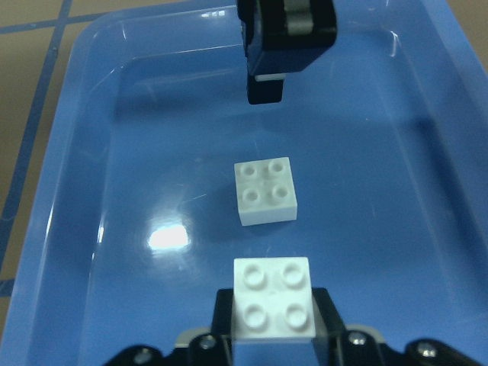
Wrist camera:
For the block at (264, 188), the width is 0.031 m.
